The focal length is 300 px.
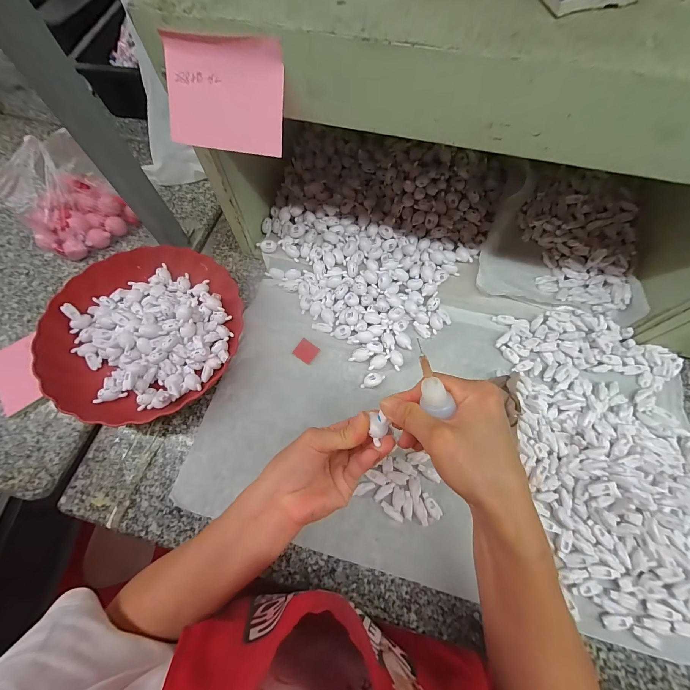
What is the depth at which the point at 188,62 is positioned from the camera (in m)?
0.243

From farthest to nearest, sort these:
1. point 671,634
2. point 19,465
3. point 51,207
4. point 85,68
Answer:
point 85,68 > point 51,207 > point 19,465 > point 671,634

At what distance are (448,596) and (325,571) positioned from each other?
0.131 m

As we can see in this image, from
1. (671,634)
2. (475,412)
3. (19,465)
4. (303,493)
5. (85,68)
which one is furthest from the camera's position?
(85,68)

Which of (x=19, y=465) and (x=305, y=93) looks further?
(x=19, y=465)

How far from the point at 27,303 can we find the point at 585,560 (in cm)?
79.2

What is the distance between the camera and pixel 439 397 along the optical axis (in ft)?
0.685

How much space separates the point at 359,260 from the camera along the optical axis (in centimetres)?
45.3

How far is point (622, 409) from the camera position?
0.377 meters

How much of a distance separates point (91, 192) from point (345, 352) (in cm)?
45.9

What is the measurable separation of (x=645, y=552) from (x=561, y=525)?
0.251 ft

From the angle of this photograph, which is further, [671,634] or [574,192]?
[574,192]

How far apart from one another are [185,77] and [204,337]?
0.884 ft

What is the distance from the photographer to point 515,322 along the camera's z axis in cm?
43.5

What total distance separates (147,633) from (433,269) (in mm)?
486

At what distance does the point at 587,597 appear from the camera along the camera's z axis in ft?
1.016

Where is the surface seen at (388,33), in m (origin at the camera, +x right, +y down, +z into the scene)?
(0.030, -0.214, 0.208)

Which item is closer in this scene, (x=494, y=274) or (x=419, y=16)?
(x=419, y=16)

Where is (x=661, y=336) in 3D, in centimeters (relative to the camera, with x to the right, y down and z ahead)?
(41.2, -1.1, 39.4)

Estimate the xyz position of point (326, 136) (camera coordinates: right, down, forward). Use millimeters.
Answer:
(-32, -358, 519)

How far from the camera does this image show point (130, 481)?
14.28 inches

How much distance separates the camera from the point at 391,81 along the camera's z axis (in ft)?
0.738

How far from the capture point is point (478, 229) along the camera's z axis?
1.563 feet
